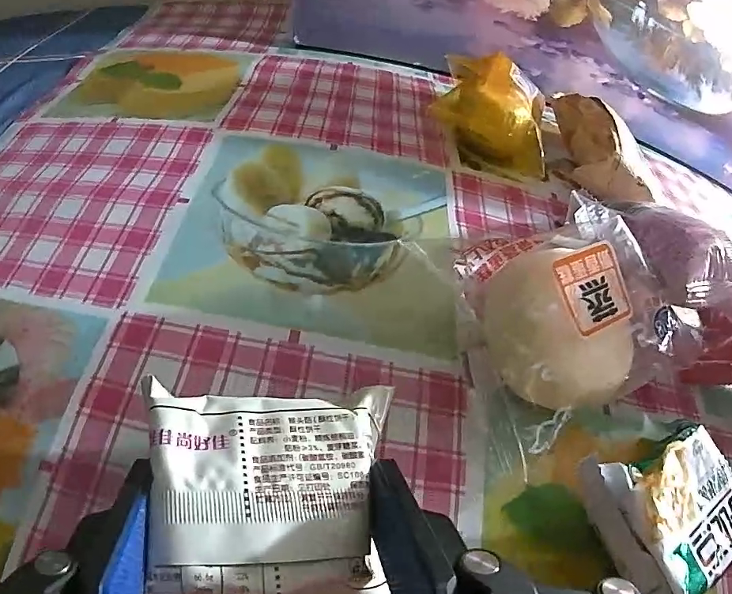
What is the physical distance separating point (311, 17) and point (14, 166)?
242 millimetres

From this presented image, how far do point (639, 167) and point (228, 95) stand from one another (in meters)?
0.245

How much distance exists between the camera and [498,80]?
24.7cm

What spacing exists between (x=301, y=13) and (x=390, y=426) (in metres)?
0.321

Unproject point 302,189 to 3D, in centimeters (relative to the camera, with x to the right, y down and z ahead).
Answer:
(-2.8, -4.9, 21.8)

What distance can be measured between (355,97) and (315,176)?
9.8cm

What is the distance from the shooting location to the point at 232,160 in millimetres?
225

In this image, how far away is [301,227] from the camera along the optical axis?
0.659 ft

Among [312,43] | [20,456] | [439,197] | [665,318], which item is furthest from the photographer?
[312,43]

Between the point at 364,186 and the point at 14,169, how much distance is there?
7.24 inches

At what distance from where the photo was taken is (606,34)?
316mm

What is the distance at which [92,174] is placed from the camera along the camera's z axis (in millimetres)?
204

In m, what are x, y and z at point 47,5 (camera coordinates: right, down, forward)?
(-0.330, -0.349, 0.388)

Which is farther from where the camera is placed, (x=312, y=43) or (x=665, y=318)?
(x=312, y=43)

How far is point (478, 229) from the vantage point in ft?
0.737

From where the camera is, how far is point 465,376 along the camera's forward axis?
168 mm

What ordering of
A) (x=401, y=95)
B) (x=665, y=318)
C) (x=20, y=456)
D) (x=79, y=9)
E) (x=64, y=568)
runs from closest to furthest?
(x=64, y=568) → (x=20, y=456) → (x=665, y=318) → (x=401, y=95) → (x=79, y=9)

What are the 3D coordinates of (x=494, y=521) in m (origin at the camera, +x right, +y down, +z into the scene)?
(0.042, 0.067, 0.135)

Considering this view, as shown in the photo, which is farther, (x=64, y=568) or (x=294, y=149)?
(x=294, y=149)

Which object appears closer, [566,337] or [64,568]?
[64,568]

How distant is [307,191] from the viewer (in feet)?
0.716

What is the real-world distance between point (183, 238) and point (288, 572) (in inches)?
5.40

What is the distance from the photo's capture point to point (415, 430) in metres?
0.150
